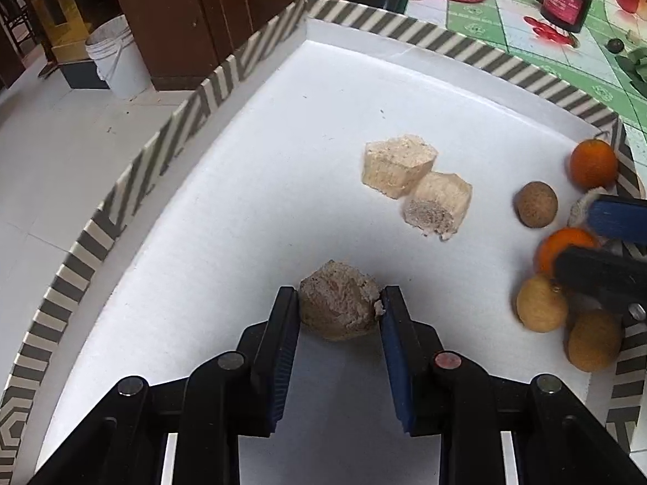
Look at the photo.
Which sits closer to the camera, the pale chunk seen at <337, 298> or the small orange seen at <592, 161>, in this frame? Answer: The pale chunk
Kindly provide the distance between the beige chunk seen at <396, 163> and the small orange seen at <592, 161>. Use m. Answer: 0.117 m
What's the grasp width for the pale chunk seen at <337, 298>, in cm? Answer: 3.0 cm
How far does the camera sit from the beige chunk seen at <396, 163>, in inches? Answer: 5.6 in
